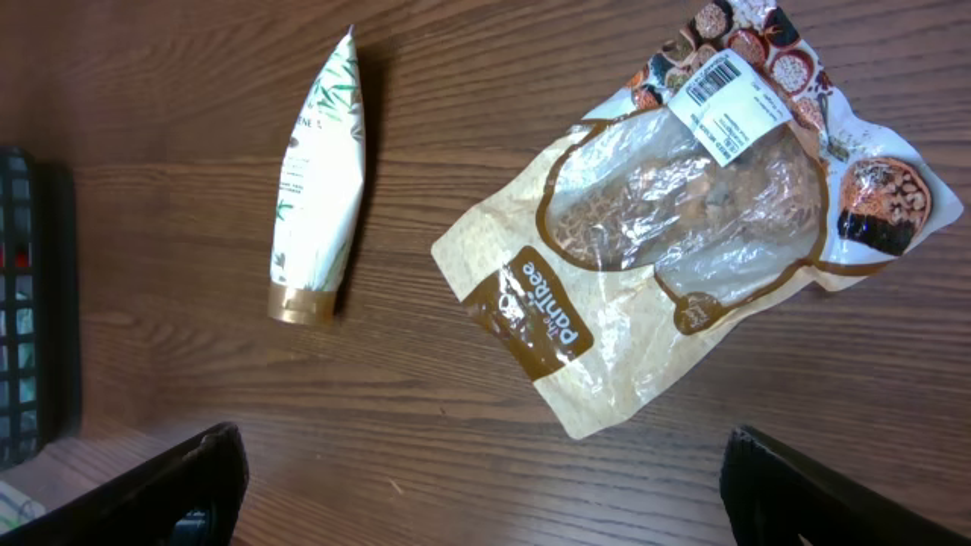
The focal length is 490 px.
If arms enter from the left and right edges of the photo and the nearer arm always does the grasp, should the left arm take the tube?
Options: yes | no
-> yes
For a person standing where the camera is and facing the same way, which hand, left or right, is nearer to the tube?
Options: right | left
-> left
